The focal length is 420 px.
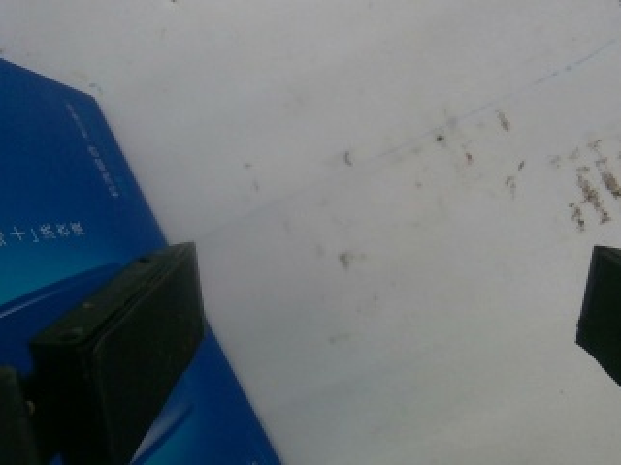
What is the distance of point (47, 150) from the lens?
0.559ft

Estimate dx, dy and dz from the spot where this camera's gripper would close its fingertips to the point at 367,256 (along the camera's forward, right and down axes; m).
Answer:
(0.101, 0.010, 0.005)

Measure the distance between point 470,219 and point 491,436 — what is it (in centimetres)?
11.6

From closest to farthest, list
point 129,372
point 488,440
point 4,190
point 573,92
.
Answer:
point 129,372 < point 4,190 < point 573,92 < point 488,440

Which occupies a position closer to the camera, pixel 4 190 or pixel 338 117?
pixel 4 190

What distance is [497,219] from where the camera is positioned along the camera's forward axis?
0.20 m

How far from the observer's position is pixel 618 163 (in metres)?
0.19

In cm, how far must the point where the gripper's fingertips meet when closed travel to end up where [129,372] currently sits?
6.6

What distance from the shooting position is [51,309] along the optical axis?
0.14m

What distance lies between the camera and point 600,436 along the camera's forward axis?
205 millimetres

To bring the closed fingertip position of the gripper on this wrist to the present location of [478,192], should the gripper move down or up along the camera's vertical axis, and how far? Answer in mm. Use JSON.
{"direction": "up", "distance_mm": 27}

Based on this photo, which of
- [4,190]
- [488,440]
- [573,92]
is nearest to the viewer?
[4,190]

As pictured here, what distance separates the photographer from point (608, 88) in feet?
0.62

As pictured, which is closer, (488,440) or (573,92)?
(573,92)

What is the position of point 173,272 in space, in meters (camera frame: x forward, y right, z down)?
(0.086, -0.027, 0.008)

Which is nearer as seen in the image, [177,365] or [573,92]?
[177,365]

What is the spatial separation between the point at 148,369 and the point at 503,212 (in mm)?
180

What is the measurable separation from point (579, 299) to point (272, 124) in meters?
0.18

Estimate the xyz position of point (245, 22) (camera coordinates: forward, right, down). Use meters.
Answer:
(0.212, -0.032, -0.105)

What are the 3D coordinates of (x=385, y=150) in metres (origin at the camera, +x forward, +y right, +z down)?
(0.208, 0.037, -0.041)

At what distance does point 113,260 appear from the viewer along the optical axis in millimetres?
176

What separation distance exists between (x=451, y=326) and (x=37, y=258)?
178 mm

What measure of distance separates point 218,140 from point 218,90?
0.03 meters

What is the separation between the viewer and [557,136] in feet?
0.64

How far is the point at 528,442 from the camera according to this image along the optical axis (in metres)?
0.21

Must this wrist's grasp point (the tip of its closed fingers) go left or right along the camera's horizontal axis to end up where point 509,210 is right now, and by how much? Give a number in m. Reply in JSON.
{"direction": "right", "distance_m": 0.079}

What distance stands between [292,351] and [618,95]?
0.21 meters
